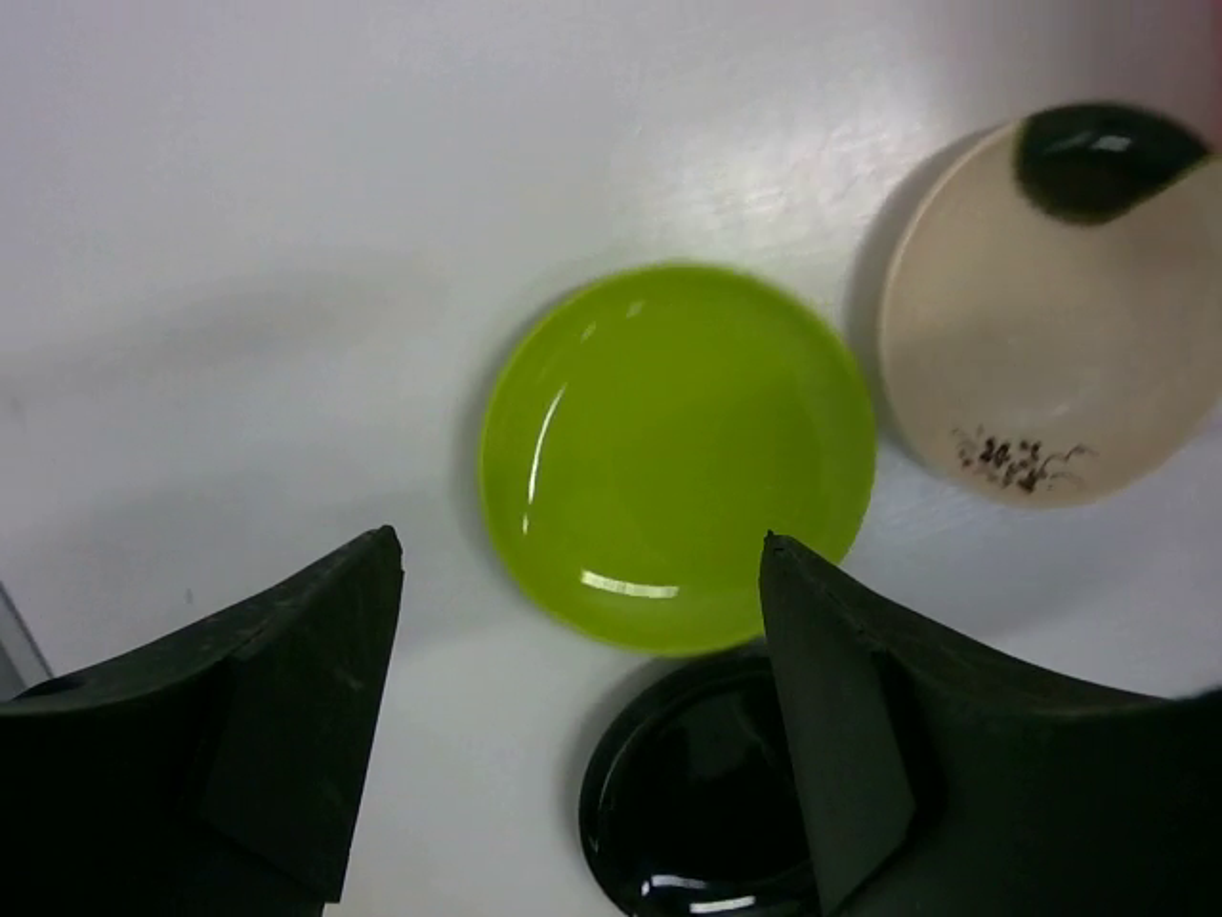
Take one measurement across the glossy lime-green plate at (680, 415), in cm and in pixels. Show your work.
Actual size ≈ 15.0 cm
Edge pixels: (528, 591), (818, 320)
Size in pixels = √((818 - 528)² + (591 - 320)²) = 397 px
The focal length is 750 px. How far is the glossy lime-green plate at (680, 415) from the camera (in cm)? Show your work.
Distance from the camera = focal length · actual size / size in pixels = 750 · 15.0 / 397 = 28.3 cm
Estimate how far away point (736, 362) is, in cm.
28.2
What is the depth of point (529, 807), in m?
0.327
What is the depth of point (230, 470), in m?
0.280
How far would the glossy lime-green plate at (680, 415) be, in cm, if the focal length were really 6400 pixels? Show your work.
Distance from the camera = focal length · actual size / size in pixels = 6400 · 15.0 / 397 = 241.8 cm
